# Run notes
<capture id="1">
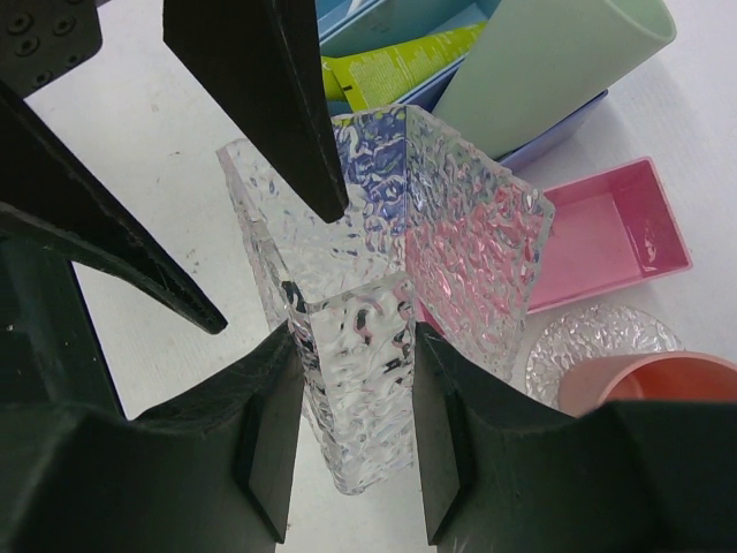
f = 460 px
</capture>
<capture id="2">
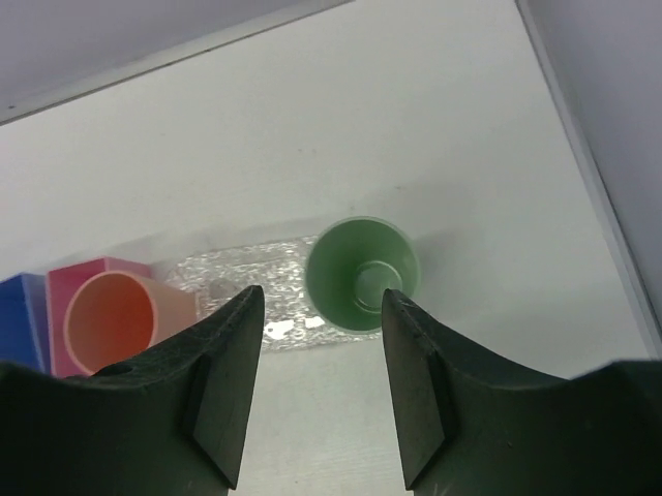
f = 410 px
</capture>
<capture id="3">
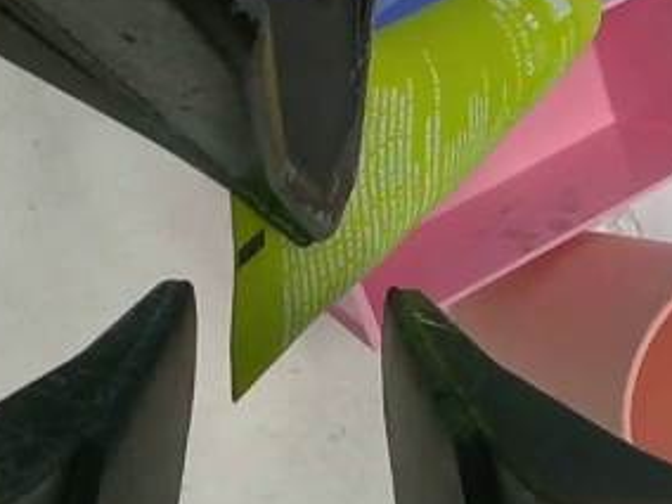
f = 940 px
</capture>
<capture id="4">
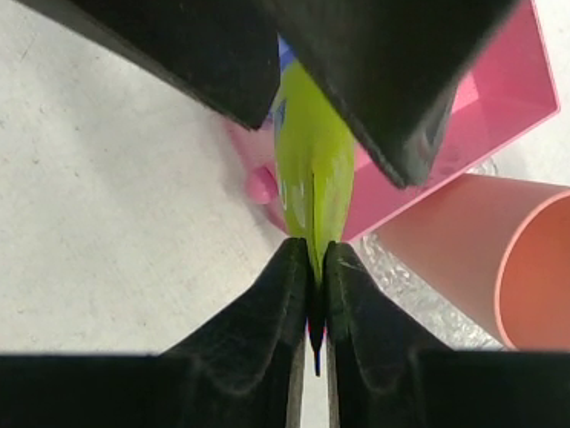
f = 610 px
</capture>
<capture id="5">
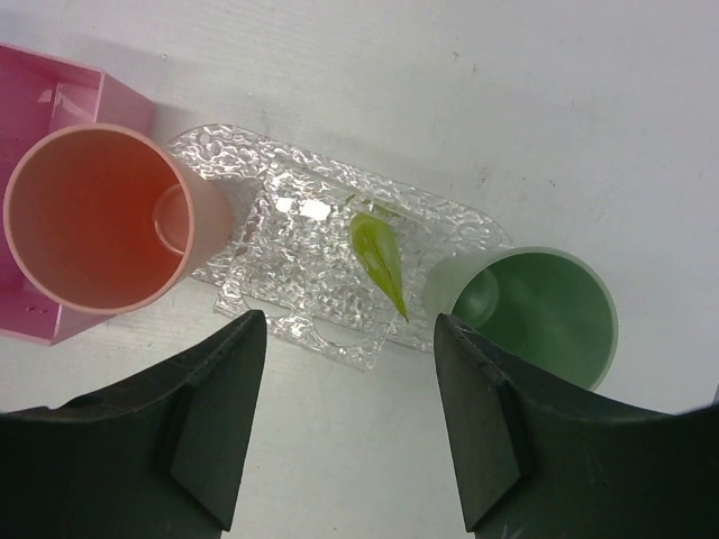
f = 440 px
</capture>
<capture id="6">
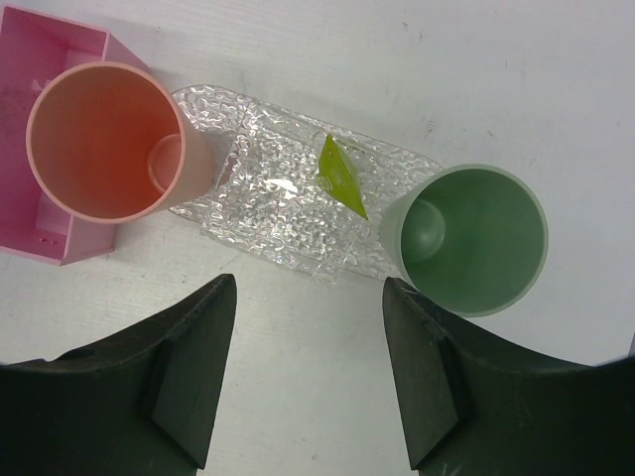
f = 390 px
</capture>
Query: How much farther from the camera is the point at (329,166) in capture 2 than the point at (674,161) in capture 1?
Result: 4.6 inches.
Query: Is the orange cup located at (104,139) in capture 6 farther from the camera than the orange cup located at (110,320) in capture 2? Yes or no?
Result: No.
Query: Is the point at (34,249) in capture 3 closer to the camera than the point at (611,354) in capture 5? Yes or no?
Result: No.
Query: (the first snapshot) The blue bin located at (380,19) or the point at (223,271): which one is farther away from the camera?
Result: The point at (223,271).
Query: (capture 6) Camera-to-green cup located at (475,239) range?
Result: 11.4 inches.
